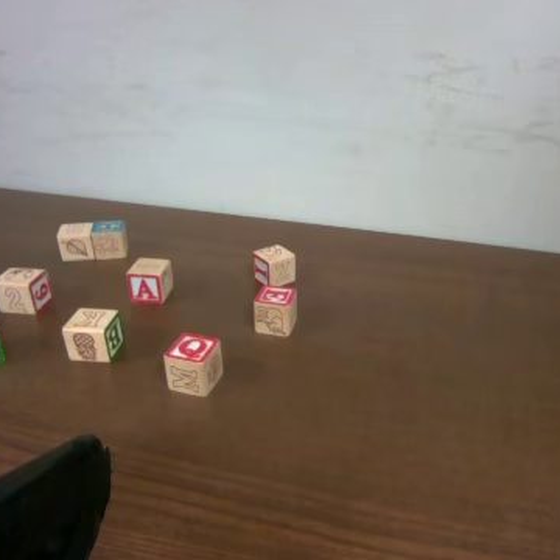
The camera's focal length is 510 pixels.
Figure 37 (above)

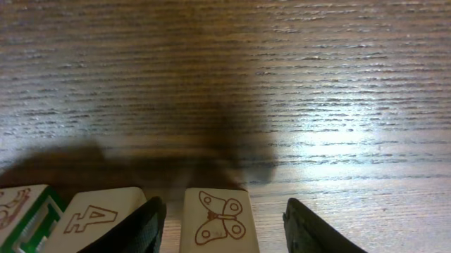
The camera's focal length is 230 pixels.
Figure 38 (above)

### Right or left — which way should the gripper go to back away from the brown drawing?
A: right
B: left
A

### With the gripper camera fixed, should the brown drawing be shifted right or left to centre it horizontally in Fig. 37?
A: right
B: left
A

